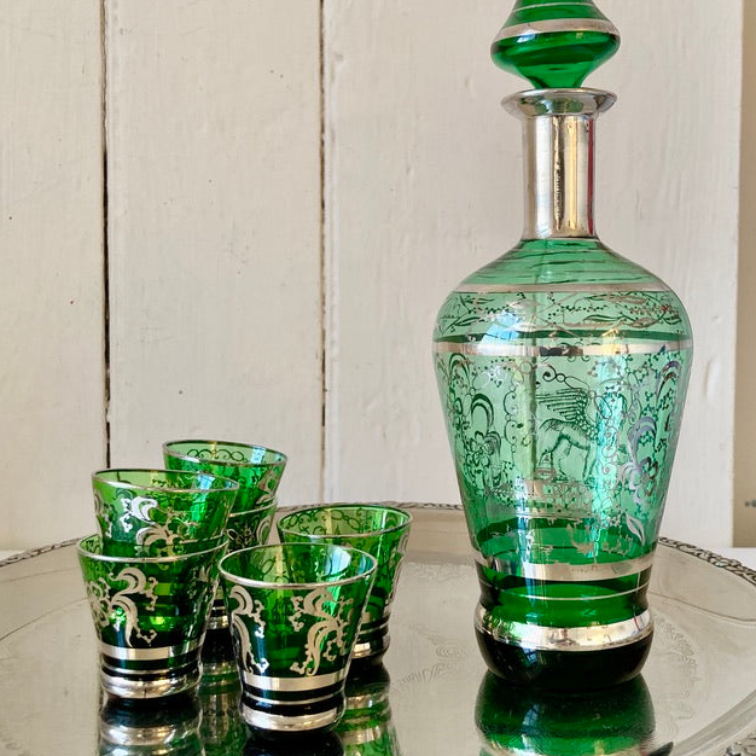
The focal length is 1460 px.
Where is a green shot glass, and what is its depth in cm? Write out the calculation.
Pixel: (294, 629)
Edges: (285, 731), (302, 544)
Apparent size = sqrt((302 - 285)^2 + (731 - 544)^2) = 188 px
Physical size: about 5.9 cm
Depth = focal length * physical size / apparent size = 1460 * 5.9 / 188 = 45.8 cm
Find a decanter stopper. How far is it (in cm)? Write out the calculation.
Pixel: (553, 34)
Edges: (492, 53), (605, 17)
Apparent size = sqrt((605 - 492)^2 + (53 - 17)^2) = 119 px
Physical size: about 4.3 cm
Depth = focal length * physical size / apparent size = 1460 * 4.3 / 119 = 52.8 cm
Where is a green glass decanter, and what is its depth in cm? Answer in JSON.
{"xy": [560, 384], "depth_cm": 50.7}
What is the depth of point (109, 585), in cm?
49.6
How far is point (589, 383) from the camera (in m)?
0.51
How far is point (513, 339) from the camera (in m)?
0.51
